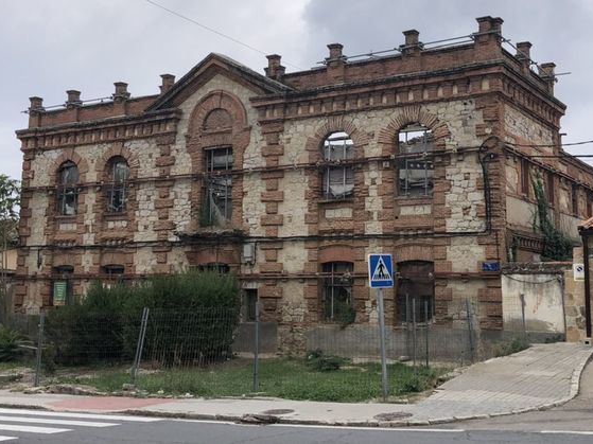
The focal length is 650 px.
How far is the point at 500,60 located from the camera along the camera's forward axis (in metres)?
19.8

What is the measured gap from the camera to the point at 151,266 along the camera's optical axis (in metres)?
25.5

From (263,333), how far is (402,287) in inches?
205

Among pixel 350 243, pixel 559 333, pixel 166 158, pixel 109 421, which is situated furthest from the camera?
pixel 166 158

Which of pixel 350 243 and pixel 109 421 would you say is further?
pixel 350 243

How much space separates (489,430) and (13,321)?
23.0 metres

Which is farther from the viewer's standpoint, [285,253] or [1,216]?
[1,216]

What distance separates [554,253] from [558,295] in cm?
446

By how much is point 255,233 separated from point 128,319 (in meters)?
5.45

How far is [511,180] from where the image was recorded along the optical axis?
20634mm

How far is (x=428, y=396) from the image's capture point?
12601 mm

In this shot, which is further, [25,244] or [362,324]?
[25,244]

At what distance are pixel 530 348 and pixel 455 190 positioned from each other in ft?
17.5

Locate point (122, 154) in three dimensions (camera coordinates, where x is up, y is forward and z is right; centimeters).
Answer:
(280, 2688, -717)

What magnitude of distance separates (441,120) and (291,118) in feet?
18.1

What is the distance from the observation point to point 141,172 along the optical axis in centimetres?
2627

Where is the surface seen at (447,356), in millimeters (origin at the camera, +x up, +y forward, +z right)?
(-4034, 19501, 4510)

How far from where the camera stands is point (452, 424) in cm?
1021

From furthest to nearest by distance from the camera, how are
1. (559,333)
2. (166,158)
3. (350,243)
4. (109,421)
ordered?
(166,158)
(350,243)
(559,333)
(109,421)

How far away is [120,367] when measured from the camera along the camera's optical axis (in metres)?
20.7

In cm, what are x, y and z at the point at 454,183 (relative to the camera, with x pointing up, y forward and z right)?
(119, 2030, 493)

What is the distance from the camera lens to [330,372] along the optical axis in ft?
59.7

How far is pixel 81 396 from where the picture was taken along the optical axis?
49.6ft
